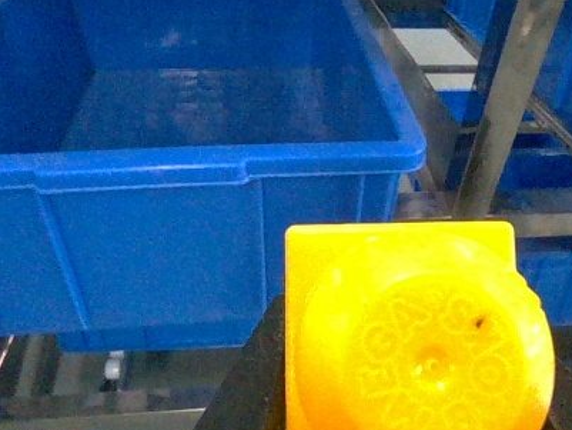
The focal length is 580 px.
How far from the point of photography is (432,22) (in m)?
1.195

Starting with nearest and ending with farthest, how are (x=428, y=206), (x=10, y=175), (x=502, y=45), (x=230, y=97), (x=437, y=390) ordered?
(x=437, y=390) → (x=10, y=175) → (x=502, y=45) → (x=428, y=206) → (x=230, y=97)

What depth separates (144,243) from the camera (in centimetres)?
39.5

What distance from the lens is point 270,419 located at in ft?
0.222

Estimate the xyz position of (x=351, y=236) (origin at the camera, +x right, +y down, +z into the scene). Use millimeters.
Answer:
(9, 3, 77)

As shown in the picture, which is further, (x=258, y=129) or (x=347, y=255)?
(x=258, y=129)

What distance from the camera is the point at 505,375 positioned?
60 mm

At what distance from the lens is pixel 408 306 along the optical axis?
0.066 m

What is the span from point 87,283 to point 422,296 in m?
0.387

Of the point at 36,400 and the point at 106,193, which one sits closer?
the point at 106,193

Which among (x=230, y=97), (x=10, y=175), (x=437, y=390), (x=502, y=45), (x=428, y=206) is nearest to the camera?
(x=437, y=390)

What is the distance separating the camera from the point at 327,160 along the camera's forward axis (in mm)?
355

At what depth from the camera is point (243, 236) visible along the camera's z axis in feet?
1.297

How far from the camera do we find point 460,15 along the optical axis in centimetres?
108.4

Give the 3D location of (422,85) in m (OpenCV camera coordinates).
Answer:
(0.182, -0.172, 0.751)

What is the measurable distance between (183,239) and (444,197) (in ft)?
1.019

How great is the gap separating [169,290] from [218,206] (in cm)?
9.0

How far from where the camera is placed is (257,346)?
77 mm

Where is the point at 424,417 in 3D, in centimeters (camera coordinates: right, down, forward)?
(1.6, 2.3, 6.5)

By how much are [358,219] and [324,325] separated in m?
0.329

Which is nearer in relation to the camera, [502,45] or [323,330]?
[323,330]
